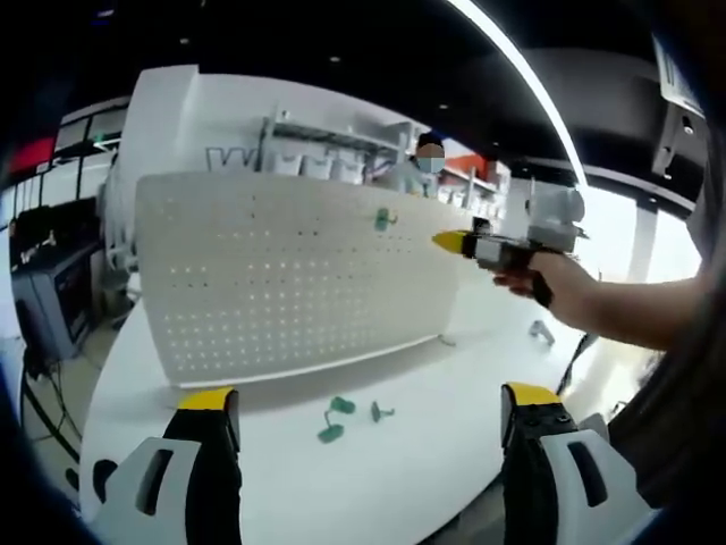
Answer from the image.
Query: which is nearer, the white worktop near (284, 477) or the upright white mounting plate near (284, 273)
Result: the white worktop
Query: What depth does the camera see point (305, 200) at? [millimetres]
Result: about 352 mm
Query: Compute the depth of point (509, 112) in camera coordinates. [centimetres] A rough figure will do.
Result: about 232 cm
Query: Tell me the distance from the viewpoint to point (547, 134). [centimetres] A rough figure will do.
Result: about 248 cm
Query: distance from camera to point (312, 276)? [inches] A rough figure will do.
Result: about 16 in
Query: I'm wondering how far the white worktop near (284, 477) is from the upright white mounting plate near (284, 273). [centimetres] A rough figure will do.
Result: about 31 cm
